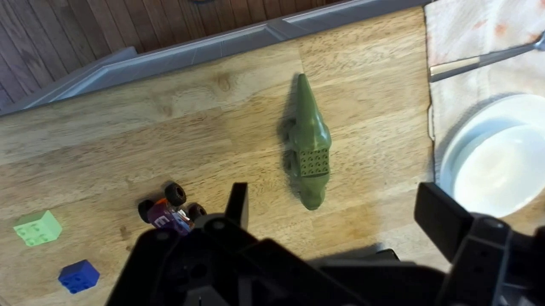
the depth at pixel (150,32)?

~116.0cm

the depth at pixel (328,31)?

~33.0cm

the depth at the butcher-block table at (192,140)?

~35.9cm

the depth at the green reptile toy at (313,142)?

~32.1cm

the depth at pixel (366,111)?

~37.5cm

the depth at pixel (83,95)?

~32.4cm

